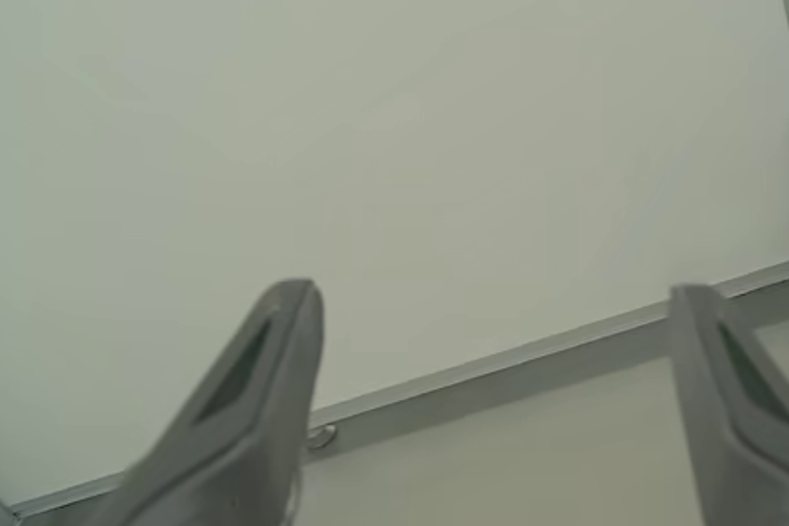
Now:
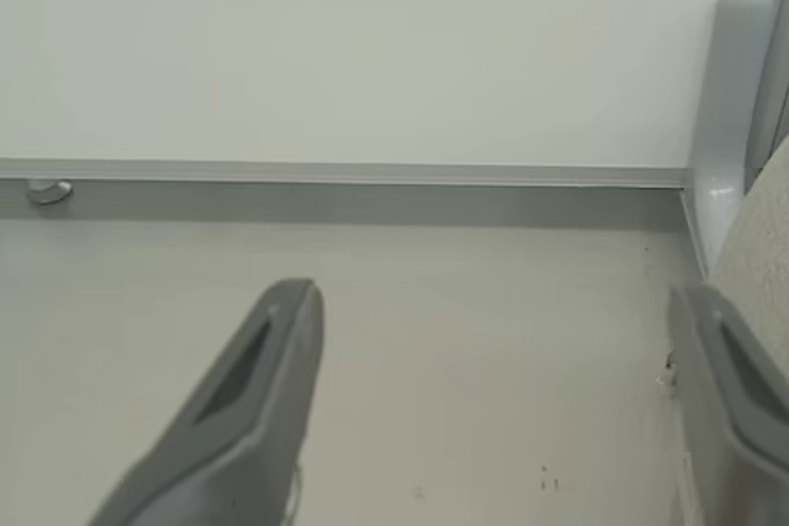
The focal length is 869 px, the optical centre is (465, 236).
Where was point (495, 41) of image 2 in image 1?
[631, 203]
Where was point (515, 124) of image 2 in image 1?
[671, 261]
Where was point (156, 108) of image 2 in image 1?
[388, 343]
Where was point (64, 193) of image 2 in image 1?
[331, 435]
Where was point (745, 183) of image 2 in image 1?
out of view
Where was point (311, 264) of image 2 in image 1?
[544, 430]
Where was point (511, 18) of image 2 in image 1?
[638, 182]
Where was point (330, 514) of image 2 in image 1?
out of view
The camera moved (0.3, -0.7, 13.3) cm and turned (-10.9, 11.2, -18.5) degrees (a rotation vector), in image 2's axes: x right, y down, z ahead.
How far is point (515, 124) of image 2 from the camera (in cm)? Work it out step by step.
Same point in image 1: (671, 261)
Lens distortion: small
Corrected for the turn = (671, 261) rotated by (10.9, -11.2, 18.5) degrees = (509, 135)
Disparity in y = 135 - 124 = 11 px
Pixels from centre = 135 - 236 = -101 px
Depth = (focal length * move down - pixels from centre * move ahead) / disparity = (869 * (-0.7) - (-101) * 13.3) / 11 = (-608.3 - (-1343.3)) / 11 = 735 / 11 = 66.8 cm
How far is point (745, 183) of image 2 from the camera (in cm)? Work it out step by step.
Same point in image 1: out of view, so can't triangulate
Depth ≈ 64.9 cm
